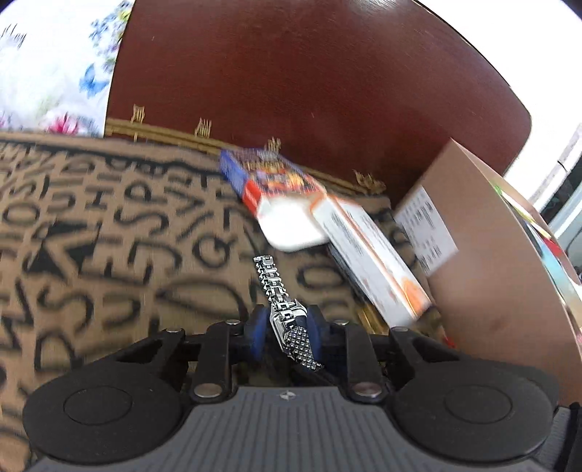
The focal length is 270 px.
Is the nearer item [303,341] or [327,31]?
[303,341]

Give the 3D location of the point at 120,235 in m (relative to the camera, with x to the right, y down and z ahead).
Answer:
(-0.115, -0.007, 0.164)

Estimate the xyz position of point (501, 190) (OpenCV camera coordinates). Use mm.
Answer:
(278, -72, 264)

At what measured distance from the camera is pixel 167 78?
203mm

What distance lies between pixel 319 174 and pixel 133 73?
0.752 ft

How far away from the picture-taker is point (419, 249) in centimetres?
24.2

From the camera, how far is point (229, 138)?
0.259m

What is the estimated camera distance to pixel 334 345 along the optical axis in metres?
0.094

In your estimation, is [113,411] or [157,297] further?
[157,297]

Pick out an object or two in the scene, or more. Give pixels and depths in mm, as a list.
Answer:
- white-and-orange carton [367,251]: 182 mm
- dark red-brown polished bench [327,91]: 227 mm
- brown cardboard box [484,254]: 171 mm
- blue-and-red carton [269,174]: 221 mm

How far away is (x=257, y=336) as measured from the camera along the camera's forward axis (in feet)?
0.336

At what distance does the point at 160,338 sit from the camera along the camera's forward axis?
0.286 ft

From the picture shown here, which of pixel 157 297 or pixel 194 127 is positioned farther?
pixel 194 127

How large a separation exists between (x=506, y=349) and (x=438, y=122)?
239 millimetres

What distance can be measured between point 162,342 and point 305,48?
0.247 meters

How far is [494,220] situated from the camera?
16.3 centimetres

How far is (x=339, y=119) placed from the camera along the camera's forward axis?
249mm

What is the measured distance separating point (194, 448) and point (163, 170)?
225mm
